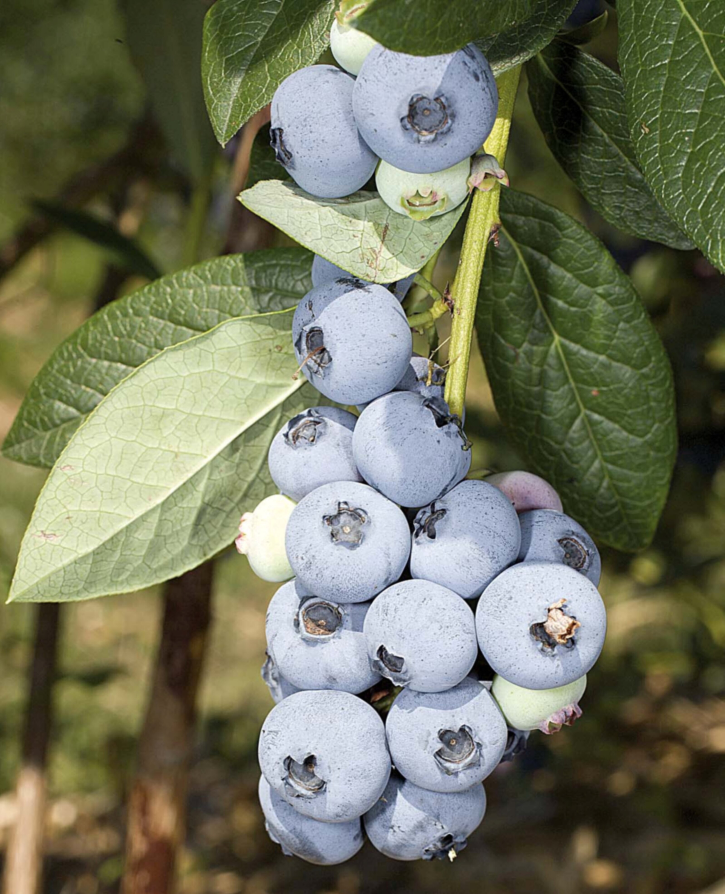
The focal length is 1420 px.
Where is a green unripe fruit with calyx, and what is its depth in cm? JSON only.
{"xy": [423, 189], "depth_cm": 18.2}
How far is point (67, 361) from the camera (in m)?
0.241
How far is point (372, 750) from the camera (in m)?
0.183
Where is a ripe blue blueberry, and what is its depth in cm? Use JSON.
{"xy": [425, 106], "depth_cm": 17.2}
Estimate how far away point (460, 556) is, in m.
0.178
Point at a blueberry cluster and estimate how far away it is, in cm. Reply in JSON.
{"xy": [400, 509], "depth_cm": 18.6}
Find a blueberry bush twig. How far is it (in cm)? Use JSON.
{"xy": [476, 251], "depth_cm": 18.5}
